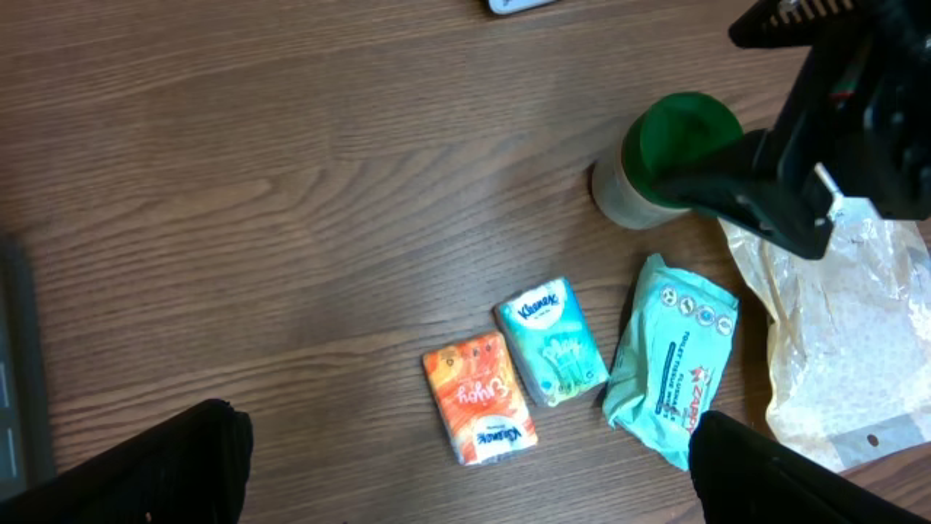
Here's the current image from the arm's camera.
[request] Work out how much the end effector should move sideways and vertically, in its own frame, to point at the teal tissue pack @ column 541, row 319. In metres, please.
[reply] 0.047 to the right / 0.093 down
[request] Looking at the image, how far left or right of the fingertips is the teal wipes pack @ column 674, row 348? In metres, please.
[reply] 0.138 to the right
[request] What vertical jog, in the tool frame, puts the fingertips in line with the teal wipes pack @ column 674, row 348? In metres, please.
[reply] 0.117 down
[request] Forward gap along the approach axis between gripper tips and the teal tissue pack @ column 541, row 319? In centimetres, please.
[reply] 18.5
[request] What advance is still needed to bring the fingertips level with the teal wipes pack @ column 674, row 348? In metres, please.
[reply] 0.187
